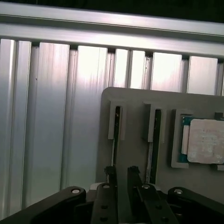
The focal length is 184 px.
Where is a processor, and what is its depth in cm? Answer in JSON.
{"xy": [207, 141], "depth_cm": 17.8}
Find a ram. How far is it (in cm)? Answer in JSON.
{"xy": [113, 140], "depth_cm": 18.7}
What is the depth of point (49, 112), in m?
0.194
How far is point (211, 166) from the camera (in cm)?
19.2
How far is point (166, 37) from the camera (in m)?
0.195
